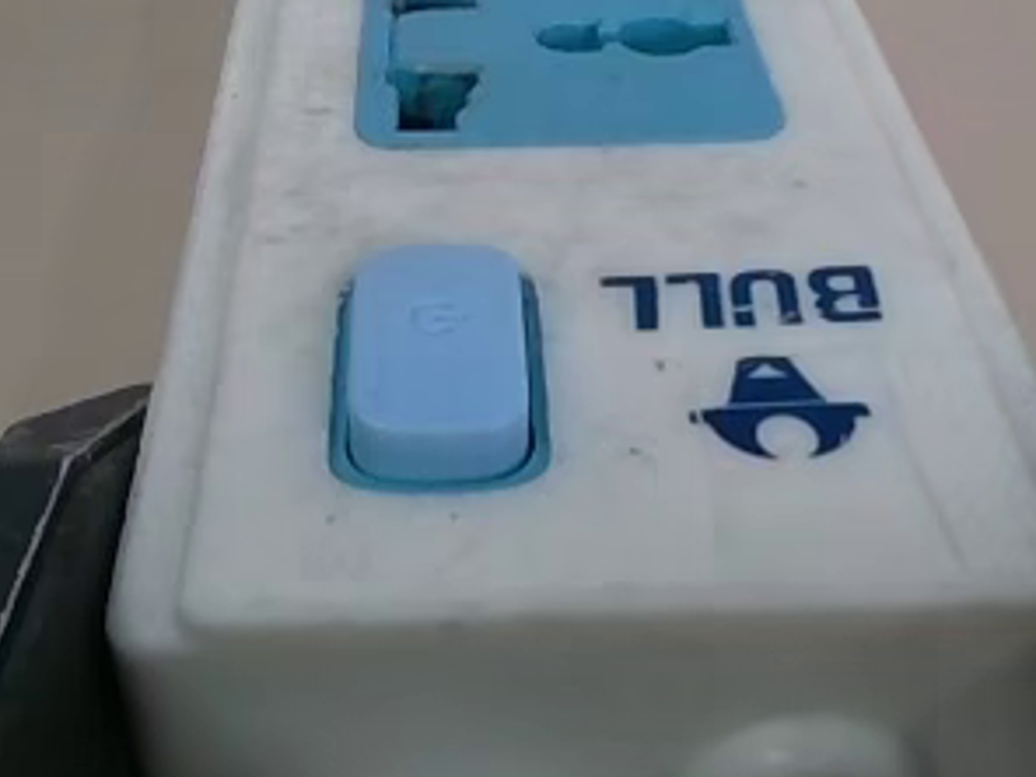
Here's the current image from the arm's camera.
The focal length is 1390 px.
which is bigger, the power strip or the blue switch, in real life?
The power strip.

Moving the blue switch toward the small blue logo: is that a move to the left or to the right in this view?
Right.

